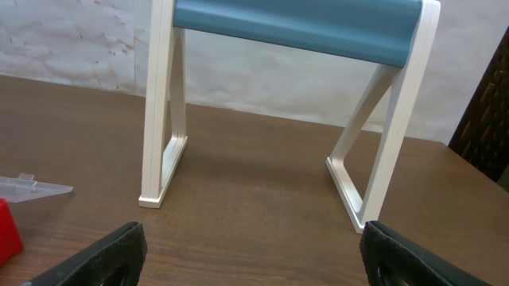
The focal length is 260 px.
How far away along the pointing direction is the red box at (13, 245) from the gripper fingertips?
8.9 cm
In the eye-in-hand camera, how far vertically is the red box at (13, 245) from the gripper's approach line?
12.1 cm down
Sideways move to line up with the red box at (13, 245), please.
22.3 cm to the left
